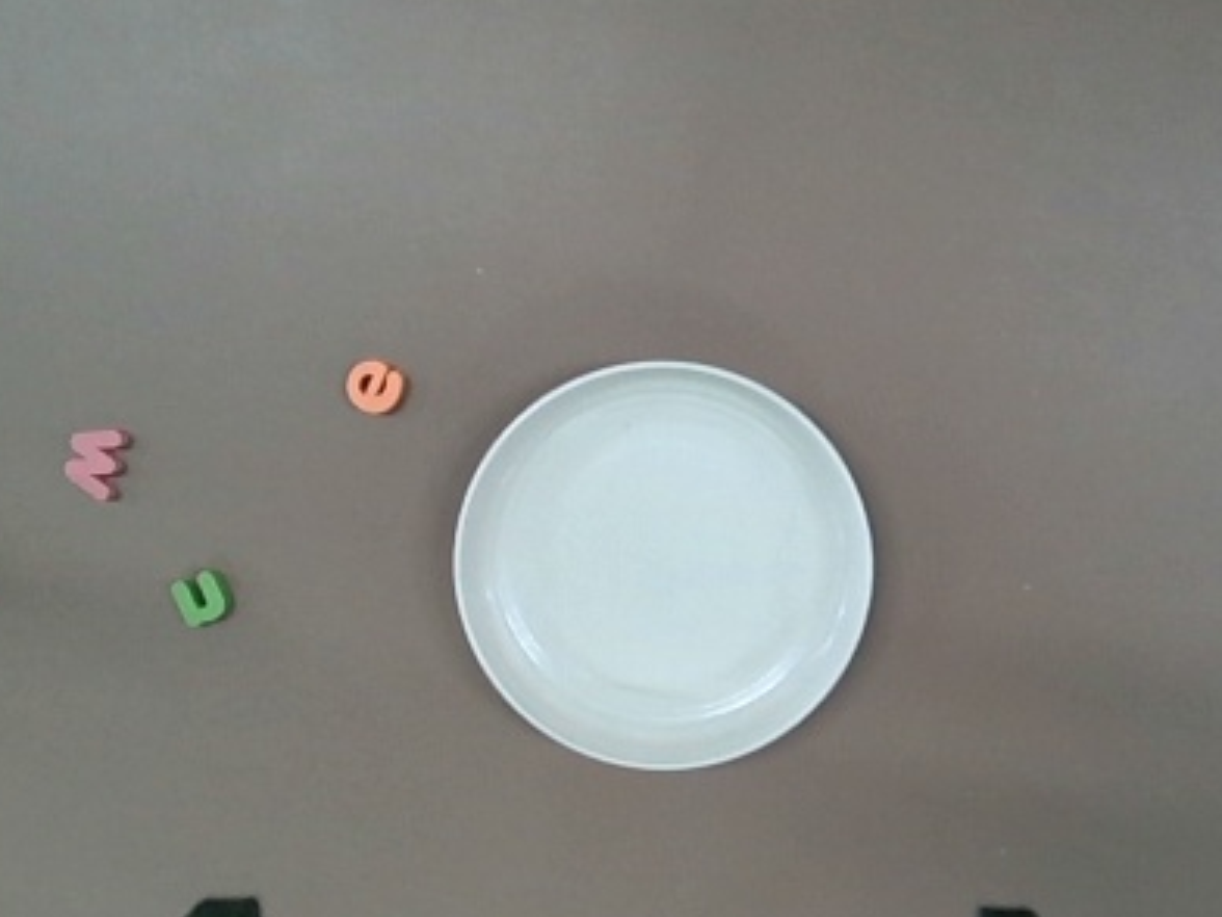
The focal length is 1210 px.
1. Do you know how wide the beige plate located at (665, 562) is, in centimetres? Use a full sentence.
The beige plate located at (665, 562) is roughly 20.0 cm across.
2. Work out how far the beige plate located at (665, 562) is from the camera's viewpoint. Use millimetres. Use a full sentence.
The beige plate located at (665, 562) is at a depth of 592 mm.
